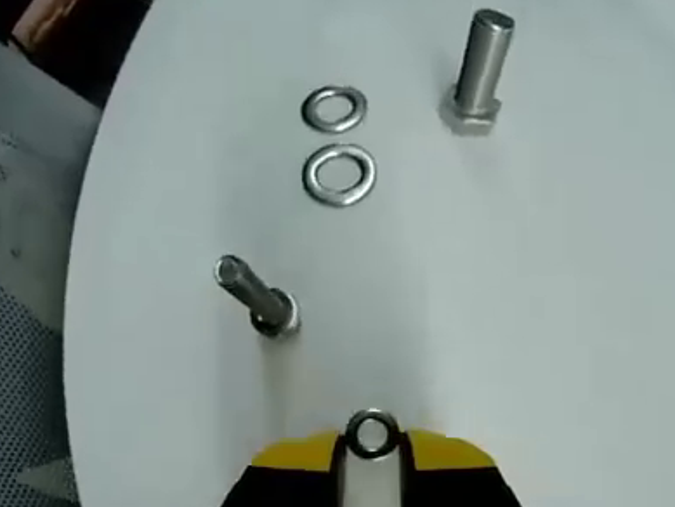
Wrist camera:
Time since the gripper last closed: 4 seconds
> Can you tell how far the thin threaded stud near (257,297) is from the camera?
From where the picture was taken, the thin threaded stud near (257,297) is about 11cm away.
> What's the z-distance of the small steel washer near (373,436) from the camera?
The depth at the small steel washer near (373,436) is 13cm.
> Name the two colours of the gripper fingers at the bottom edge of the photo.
Yellow and black
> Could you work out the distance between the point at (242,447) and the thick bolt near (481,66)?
The distance of the point at (242,447) from the thick bolt near (481,66) is about 20cm.
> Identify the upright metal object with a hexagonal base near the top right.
A hex bolt
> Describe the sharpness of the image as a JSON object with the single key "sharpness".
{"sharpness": "slightly soft"}
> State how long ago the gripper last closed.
The gripper last closed 4 seconds ago.
